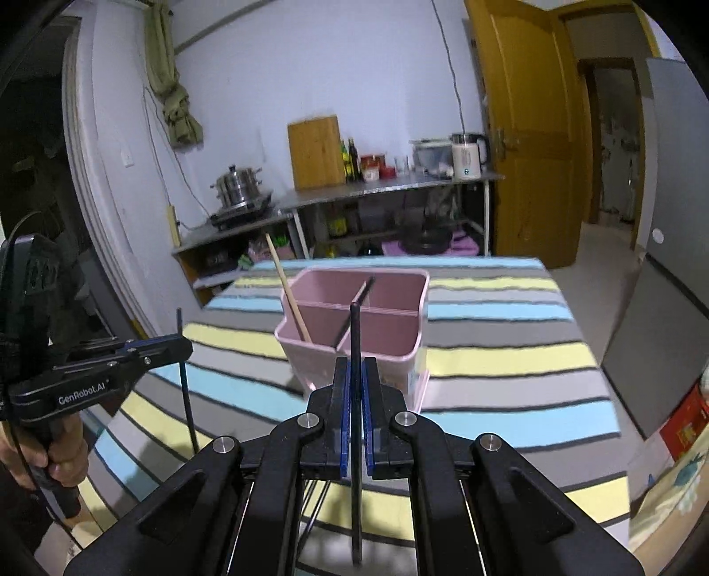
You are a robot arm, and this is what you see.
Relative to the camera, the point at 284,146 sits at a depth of 146.3 cm.
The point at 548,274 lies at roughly 46.0 cm from the camera.
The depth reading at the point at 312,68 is 119.7 cm.
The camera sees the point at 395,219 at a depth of 162.0 cm.
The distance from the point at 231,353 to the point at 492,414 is 39.7 cm.
